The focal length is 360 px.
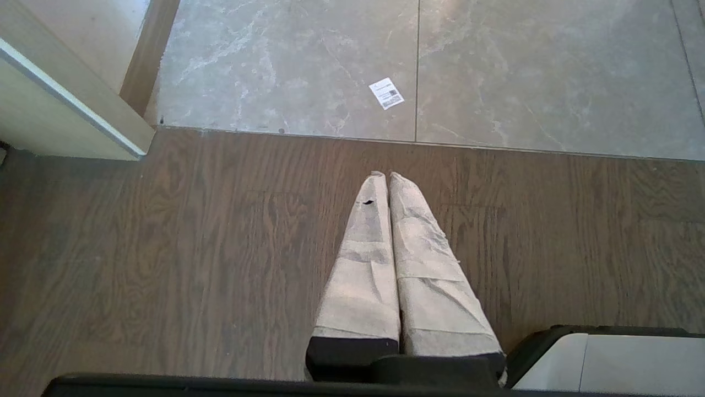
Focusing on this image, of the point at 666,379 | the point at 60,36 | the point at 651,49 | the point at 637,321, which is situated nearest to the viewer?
the point at 666,379

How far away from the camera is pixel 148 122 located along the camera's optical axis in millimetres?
782

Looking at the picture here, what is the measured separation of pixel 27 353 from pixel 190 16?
0.798 metres

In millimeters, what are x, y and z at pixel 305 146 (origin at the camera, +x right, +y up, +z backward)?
(-99, 127, -762)

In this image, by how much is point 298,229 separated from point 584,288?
1.797 feet

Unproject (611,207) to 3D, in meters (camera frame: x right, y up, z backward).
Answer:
(0.516, -0.002, -0.706)

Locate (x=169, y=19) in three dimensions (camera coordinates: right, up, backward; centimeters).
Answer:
(-44.4, 45.5, -86.3)

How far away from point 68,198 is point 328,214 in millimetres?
537

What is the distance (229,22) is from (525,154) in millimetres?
763

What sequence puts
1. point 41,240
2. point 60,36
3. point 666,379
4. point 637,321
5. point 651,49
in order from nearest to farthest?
point 666,379 < point 60,36 < point 637,321 < point 41,240 < point 651,49

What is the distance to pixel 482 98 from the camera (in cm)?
79.3

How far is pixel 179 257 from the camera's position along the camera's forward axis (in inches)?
27.01

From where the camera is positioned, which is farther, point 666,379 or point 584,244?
point 584,244

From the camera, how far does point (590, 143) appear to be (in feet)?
2.466

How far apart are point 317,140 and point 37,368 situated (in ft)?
2.154

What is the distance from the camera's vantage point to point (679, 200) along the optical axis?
27.83 inches

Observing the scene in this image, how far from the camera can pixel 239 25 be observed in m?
0.878

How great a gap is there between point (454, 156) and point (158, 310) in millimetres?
647

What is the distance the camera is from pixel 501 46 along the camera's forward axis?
0.839m

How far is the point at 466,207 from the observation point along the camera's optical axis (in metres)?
0.714

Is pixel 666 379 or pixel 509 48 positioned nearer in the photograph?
pixel 666 379

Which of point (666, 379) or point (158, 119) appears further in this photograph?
point (158, 119)

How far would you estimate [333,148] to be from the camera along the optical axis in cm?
76.1
